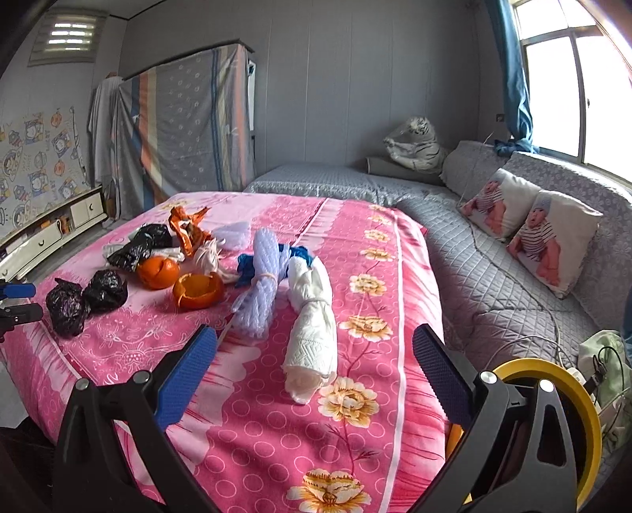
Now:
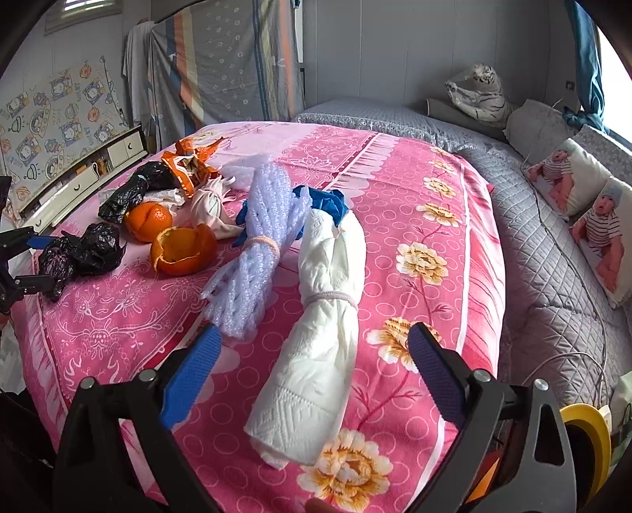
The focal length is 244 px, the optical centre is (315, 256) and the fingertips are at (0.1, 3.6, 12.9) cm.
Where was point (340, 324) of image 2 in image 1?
[324, 312]
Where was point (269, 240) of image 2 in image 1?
[272, 275]
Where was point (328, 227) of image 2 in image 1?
[305, 266]
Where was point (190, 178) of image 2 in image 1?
[189, 239]
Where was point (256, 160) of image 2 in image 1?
[239, 226]
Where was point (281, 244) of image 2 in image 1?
[277, 279]
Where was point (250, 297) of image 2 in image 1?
[267, 306]
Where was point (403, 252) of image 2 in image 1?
[353, 280]
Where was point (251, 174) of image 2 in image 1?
[239, 236]
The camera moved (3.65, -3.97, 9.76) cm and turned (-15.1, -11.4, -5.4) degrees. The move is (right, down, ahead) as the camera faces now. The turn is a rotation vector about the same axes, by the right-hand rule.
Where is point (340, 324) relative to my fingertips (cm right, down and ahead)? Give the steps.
In image 1: (324, 312)
Lens distortion: small
With the camera's turn undone = (324, 312) rotated by (15.1, 11.4, 5.4) degrees = (371, 250)
Parallax in y = 250 − 324 = -74 px
Pixels from centre = 250 − 256 = -6 px
Depth = (focal length × move down − pixels from centre × move ahead) ÷ parallax = (244 × (-3.97) − (-6) × 9.76) ÷ (-74) = (-968.68 − (-58.56)) ÷ (-74) = -910.12 ÷ (-74) = 12.3 cm
Right of the camera = (x − centre x) × depth ÷ focal length = (340 − 315) × 12.3 ÷ 244 = 1.3 cm
Down from the camera = (y − centre y) × depth ÷ focal length = (324 − 256) × 12.3 ÷ 244 = 3.4 cm
Offset = (right, down, depth) − fingertips = (1.3, 3.4, 12.3) − (0.1, 3.6, 12.9) = (1.2, -0.2, -0.6) cm
Between the fingers? yes
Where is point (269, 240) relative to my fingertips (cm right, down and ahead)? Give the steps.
In image 1: (272, 275)
Lens distortion: small
With the camera's turn undone = (272, 275) rotated by (15.1, 11.4, 5.4) degrees = (322, 208)
Parallax in x = 322 − 269 = 53 px
Pixels from centre = 322 − 315 = 7 px
Depth = (focal length × move right − pixels from centre × move ahead) ÷ parallax = (244 × 3.65 − 7 × 9.76) ÷ 53 = (890.6 − 68.32) ÷ 53 = 822.28 ÷ 53 = 15.5 cm
Right of the camera = (x − centre x) × depth ÷ focal length = (269 − 315) × 15.5 ÷ 244 = -2.9 cm
Down from the camera = (y − centre y) × depth ÷ focal length = (240 − 256) × 15.5 ÷ 244 = -1.0 cm
Offset = (right, down, depth) − fingertips = (-2.9, -1.0, 15.5) − (0.1, 3.6, 12.9) = (-3.0, -4.6, 2.6) cm
Between the fingers? no
